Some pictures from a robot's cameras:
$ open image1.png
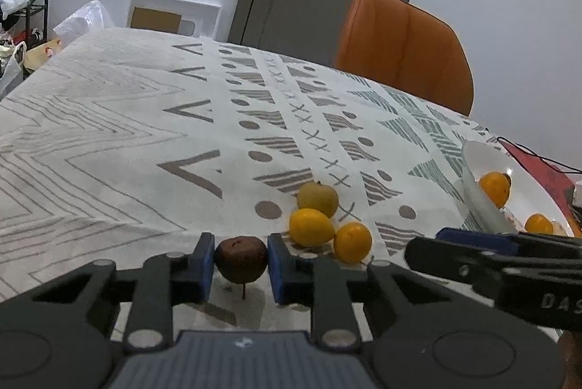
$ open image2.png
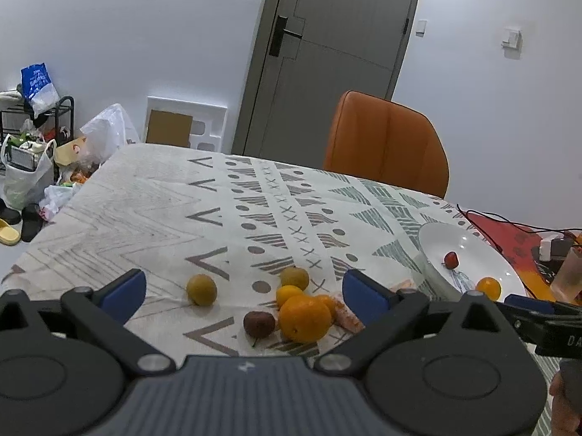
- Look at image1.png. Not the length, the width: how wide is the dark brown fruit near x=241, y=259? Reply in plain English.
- I'd put it at 2.2 cm.
